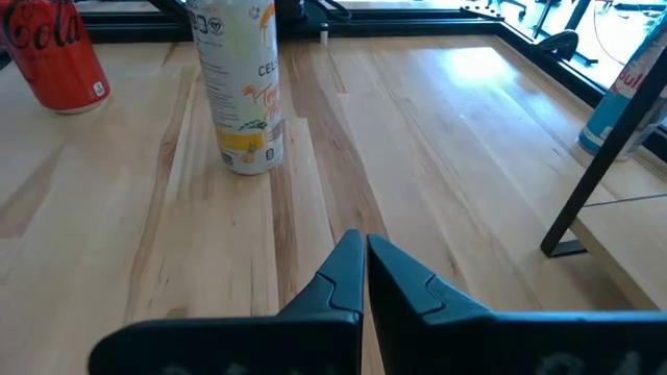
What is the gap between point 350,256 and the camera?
3.31 inches

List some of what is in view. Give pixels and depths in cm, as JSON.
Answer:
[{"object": "tall can", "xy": [239, 84], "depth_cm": 24.8}]

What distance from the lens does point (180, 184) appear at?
29.3 cm

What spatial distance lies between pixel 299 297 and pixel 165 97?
0.402m

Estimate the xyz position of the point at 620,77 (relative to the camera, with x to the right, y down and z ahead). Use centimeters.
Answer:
(26.7, -10.7, 31.9)

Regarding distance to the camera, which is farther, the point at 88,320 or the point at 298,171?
the point at 298,171

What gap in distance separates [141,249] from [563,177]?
0.376 metres

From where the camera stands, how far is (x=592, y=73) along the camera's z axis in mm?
462

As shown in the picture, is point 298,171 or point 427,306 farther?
point 298,171

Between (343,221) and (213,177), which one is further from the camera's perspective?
(213,177)

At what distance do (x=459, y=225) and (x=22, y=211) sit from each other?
1.141 feet

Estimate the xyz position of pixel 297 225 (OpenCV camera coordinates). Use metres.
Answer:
(-0.034, 0.029, 0.270)

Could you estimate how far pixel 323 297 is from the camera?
64 mm

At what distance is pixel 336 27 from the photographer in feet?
1.759

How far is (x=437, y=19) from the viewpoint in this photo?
0.610 metres

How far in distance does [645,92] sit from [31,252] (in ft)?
1.296

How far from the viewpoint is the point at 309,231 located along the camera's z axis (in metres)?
0.265

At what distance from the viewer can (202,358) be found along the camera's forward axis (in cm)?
3.5
